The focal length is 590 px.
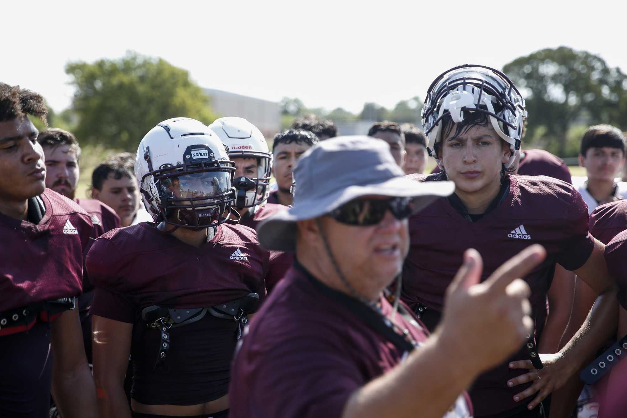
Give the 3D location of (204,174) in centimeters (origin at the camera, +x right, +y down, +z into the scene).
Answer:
(-58, -19, 314)

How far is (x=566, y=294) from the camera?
368 cm

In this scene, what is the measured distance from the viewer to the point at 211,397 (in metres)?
2.96

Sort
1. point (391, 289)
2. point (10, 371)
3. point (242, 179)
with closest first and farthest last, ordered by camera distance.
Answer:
1. point (391, 289)
2. point (10, 371)
3. point (242, 179)

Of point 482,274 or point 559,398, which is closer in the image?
point 482,274

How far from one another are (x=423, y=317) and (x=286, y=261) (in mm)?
882

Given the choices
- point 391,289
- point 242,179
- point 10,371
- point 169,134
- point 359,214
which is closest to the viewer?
point 359,214

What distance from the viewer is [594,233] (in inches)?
137

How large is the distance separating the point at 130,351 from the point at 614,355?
2444 millimetres

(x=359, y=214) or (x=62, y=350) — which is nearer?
(x=359, y=214)

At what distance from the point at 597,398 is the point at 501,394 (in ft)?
2.26

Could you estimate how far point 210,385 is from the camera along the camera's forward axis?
296 cm

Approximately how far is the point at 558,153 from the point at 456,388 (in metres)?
51.9

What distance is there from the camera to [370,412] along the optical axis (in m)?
1.28

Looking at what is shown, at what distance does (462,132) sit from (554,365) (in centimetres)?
126

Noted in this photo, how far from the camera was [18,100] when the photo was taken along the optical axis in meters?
3.01

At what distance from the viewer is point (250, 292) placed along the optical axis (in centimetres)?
317

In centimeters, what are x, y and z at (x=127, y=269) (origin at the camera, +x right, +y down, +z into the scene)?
(-92, 30, 290)

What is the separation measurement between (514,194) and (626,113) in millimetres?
56919

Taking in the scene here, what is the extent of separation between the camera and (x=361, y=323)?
1.63 m

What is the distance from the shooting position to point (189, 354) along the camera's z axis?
291 centimetres

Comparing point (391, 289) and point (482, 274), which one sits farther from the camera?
point (482, 274)

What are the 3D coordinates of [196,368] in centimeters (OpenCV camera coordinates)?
(-59, 80, 293)
